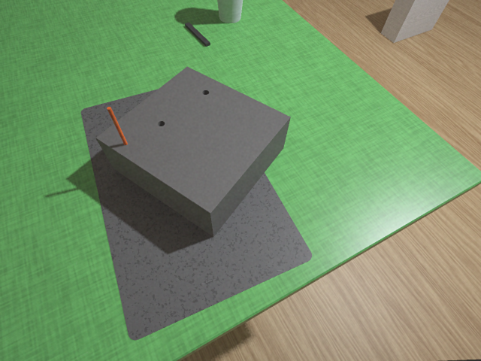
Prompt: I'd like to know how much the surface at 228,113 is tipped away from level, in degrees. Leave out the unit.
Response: 0

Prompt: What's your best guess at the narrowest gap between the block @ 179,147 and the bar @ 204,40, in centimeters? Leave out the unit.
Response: 16.5

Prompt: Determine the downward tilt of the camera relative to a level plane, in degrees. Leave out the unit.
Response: 57

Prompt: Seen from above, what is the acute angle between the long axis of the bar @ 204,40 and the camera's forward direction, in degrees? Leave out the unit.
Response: 37

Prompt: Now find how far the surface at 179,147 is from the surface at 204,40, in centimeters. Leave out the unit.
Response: 35.0

